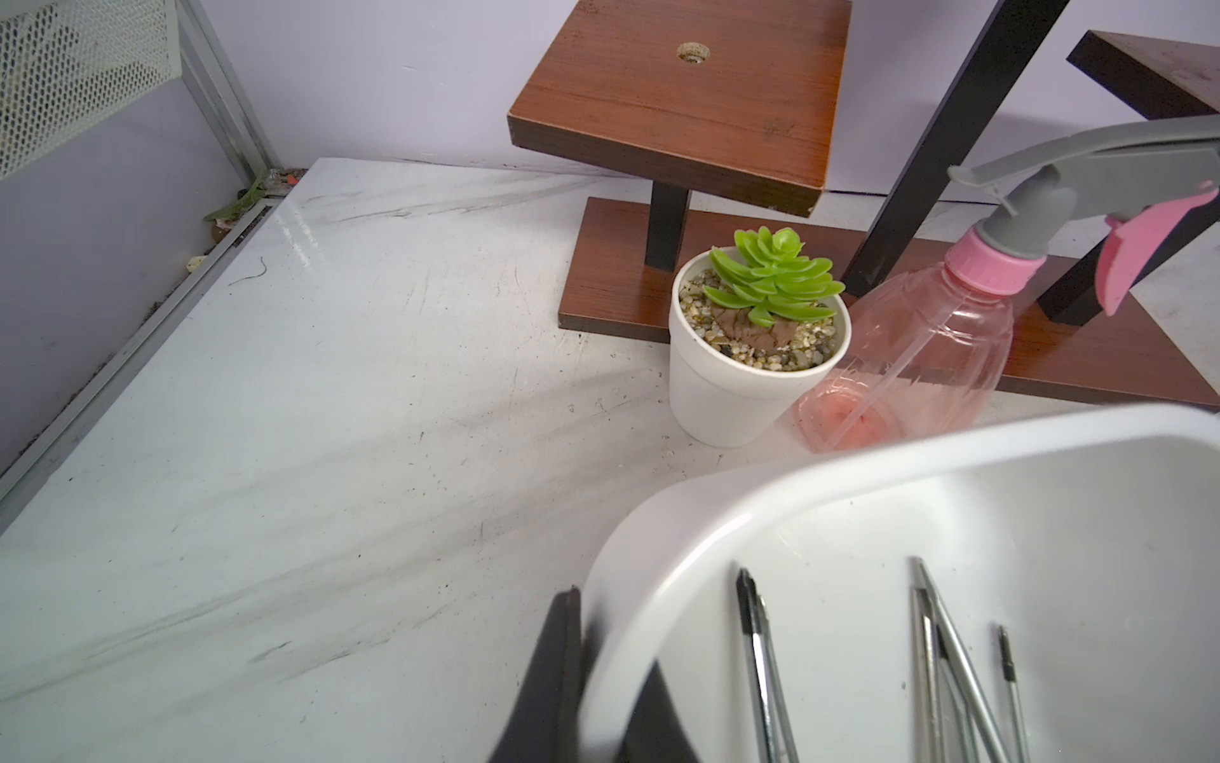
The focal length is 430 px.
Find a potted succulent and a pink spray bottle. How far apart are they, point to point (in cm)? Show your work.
Potted succulent: at (760, 327), depth ≈ 21.9 cm
Pink spray bottle: at (912, 383), depth ≈ 22.7 cm
Offset across the image ≈ 8.8 cm
Depth offset = 22.7 - 21.9 = 0.8 cm
Total distance = sqrt(offset across the image^2 + depth offset^2) = sqrt(8.8^2 + 0.8^2) = 8.8 cm
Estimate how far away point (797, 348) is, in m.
0.224
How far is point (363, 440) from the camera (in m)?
0.271
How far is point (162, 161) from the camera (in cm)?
38.3
